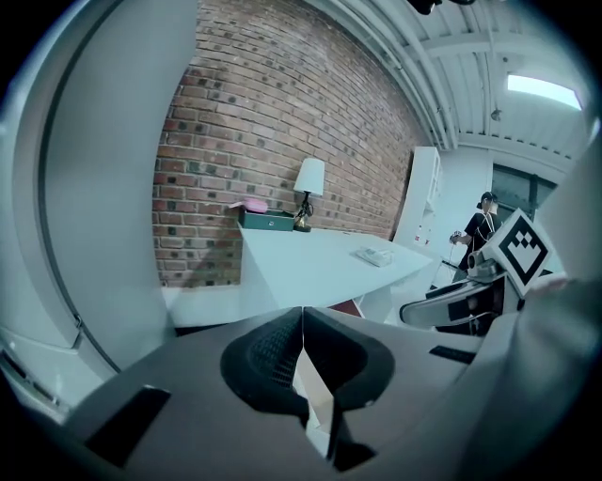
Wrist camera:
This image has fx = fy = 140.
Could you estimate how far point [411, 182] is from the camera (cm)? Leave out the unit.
147.3
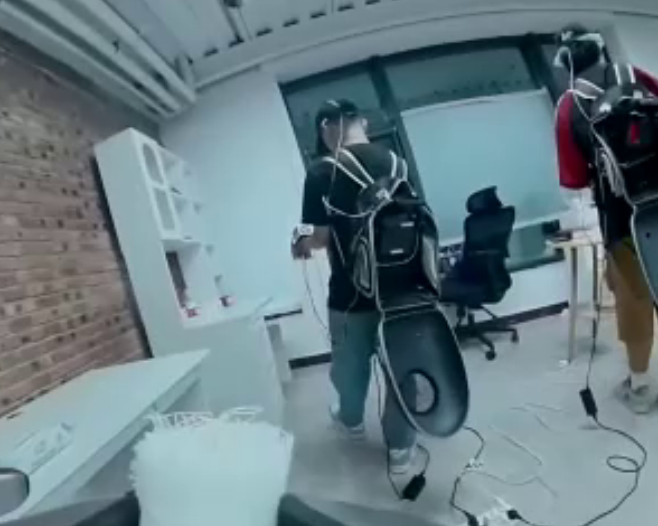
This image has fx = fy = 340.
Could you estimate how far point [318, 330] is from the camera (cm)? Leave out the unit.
329.7
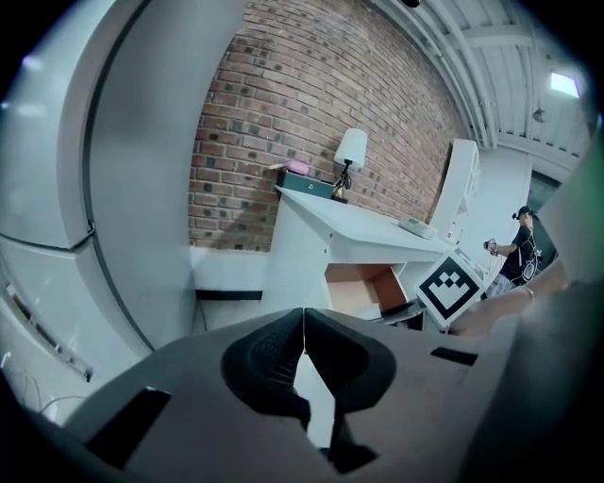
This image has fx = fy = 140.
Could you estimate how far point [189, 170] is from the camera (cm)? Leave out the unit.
46.7
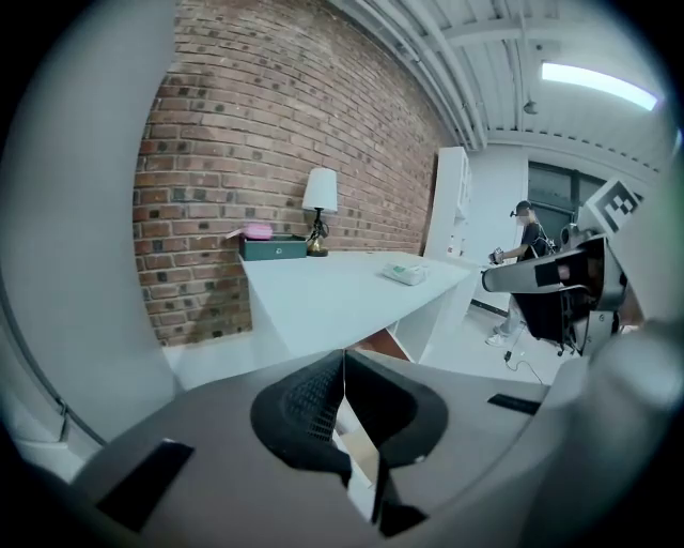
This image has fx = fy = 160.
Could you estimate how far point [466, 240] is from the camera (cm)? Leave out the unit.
231.2
